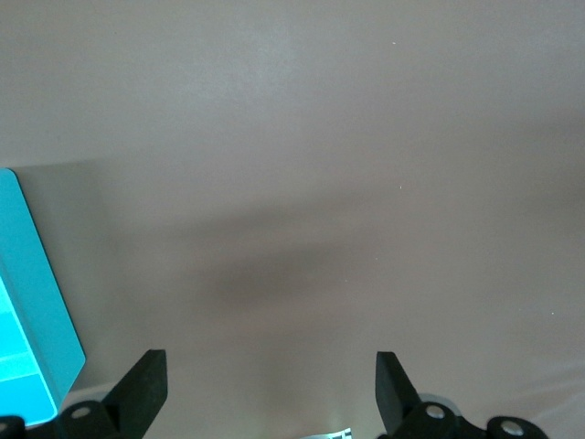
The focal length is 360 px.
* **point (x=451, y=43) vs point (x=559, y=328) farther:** point (x=559, y=328)
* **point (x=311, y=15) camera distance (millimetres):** 453
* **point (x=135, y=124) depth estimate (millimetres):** 462
